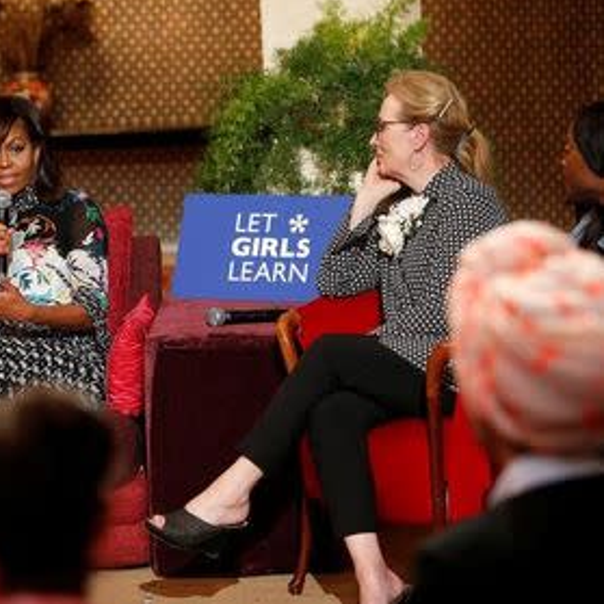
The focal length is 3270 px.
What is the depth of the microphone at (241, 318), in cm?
929.3
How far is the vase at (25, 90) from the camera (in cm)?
1881.1
